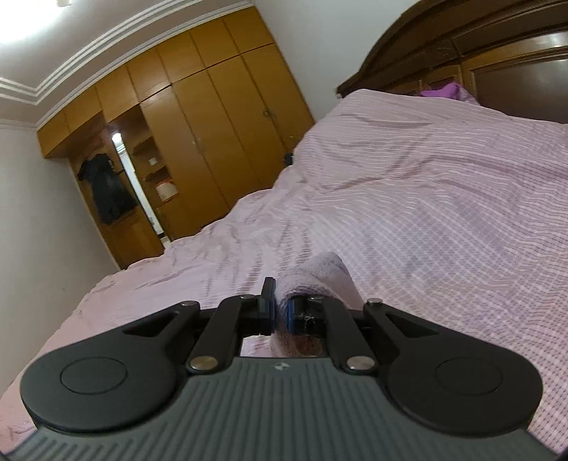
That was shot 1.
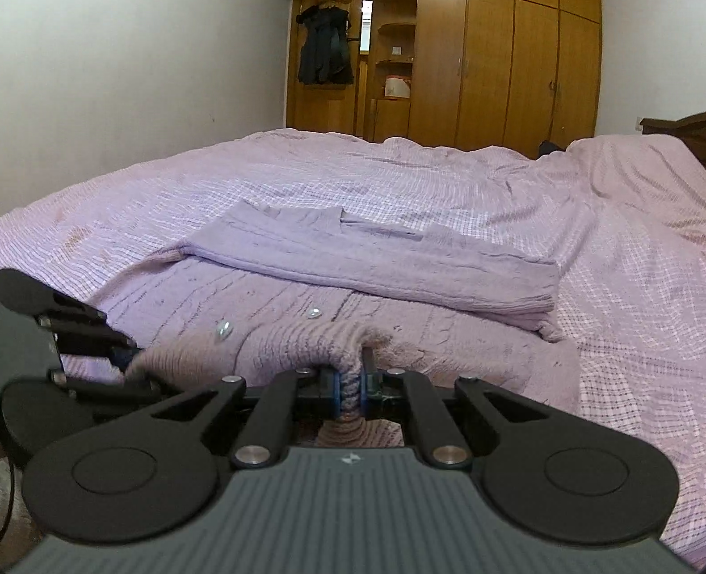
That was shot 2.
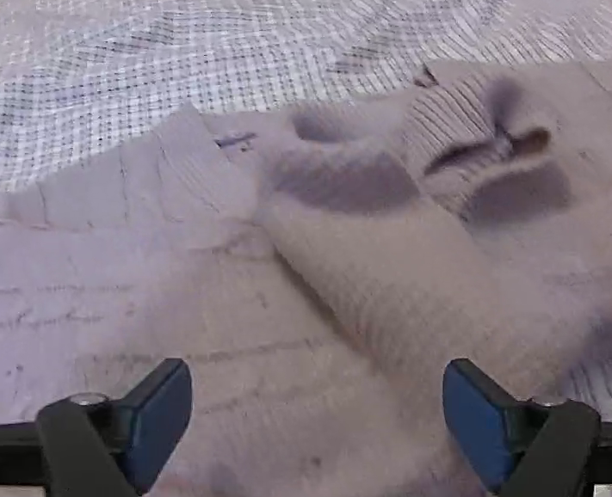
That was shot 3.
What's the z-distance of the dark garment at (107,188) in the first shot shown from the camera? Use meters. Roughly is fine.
Close to 2.8 m.

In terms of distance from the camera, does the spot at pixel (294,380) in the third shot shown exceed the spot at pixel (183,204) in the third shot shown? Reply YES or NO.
NO

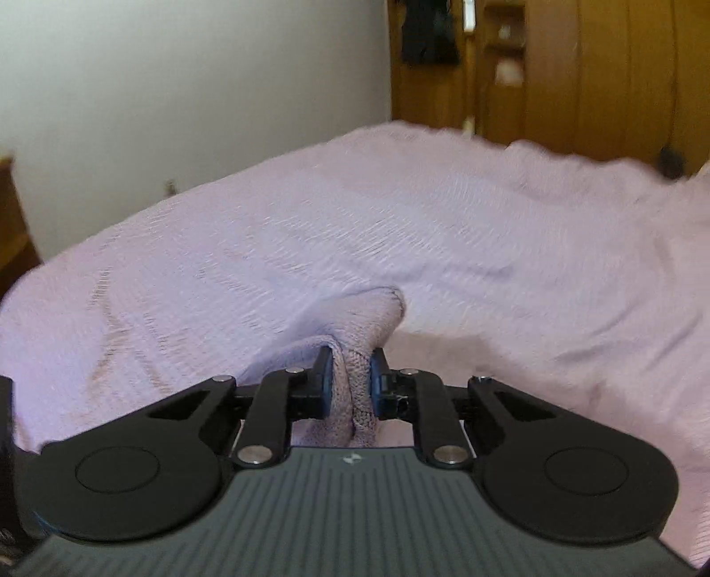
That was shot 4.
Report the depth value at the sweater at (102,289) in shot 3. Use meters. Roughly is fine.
Roughly 0.3 m.

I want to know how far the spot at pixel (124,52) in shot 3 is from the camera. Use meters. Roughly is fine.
0.5 m, roughly.

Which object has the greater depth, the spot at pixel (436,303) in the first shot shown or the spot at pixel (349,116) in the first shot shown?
The spot at pixel (349,116) in the first shot shown lies farther out.

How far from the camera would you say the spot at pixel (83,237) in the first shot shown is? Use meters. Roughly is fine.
That's 2.7 m.

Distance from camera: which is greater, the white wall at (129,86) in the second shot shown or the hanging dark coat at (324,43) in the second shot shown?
The hanging dark coat, by depth.

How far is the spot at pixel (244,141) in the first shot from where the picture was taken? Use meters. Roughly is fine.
2.8 m.

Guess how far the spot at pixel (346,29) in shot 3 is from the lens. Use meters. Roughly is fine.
Close to 0.5 m.

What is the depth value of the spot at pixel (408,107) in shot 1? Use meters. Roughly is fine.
I'd say 0.8 m.

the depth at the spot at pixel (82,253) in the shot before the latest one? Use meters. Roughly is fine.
Roughly 0.3 m from the viewpoint.

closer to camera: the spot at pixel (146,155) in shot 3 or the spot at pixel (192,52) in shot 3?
The spot at pixel (146,155) in shot 3, I think.

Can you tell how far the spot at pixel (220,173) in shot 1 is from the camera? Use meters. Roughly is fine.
Somewhere near 2.8 m.

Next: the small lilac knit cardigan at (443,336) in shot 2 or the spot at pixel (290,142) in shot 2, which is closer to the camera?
The small lilac knit cardigan at (443,336) in shot 2 is closer.

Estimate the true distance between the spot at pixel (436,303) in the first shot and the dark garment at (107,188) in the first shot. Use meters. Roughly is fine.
~3.5 m

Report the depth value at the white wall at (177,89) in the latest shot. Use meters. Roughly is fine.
Estimated at 1.4 m.

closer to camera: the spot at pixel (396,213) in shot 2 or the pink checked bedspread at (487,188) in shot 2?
The spot at pixel (396,213) in shot 2 is nearer the lens.

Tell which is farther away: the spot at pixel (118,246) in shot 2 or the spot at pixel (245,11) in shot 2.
Farther: the spot at pixel (245,11) in shot 2

